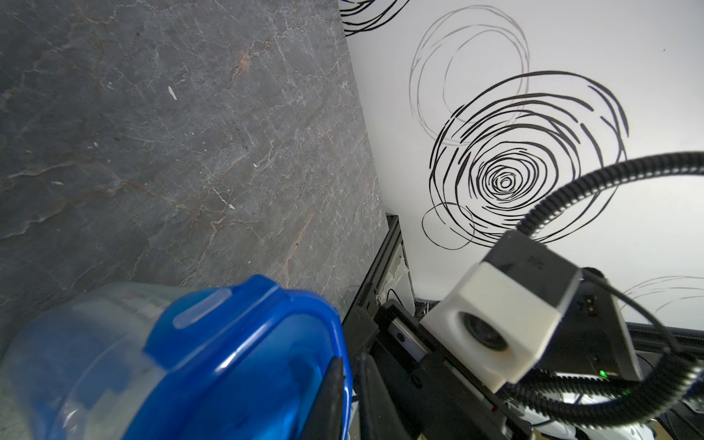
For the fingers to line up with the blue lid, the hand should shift 0.027 m left.
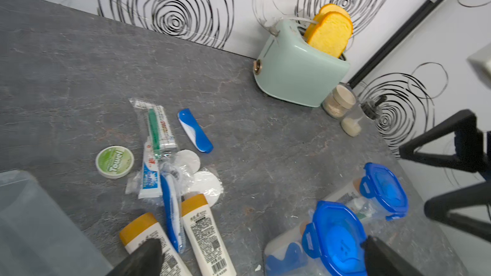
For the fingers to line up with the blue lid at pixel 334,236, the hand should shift 0.086 m right.
